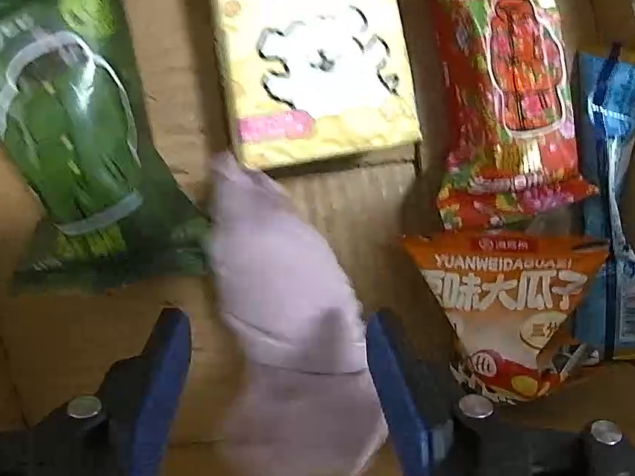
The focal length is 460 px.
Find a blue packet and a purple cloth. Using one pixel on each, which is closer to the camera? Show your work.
Blue packet: at (610, 318), depth: about 18.1 cm
Purple cloth: at (303, 420), depth: about 15.6 cm
Compare the depths: 15.6 < 18.1
Answer: purple cloth
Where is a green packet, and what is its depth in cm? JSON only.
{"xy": [38, 46], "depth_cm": 12.7}
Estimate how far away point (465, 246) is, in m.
0.160
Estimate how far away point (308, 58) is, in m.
0.139
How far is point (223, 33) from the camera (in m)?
0.139
